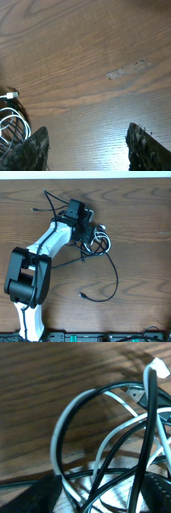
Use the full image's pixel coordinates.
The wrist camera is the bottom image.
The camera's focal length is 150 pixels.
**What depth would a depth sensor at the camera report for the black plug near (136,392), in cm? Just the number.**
12.5

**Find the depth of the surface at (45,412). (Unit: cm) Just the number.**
12.2

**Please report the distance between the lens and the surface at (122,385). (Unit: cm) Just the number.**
12.1

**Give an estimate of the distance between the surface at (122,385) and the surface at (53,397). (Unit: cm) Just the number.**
5.5

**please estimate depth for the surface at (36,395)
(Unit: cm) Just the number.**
12.0

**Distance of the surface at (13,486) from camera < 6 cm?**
no

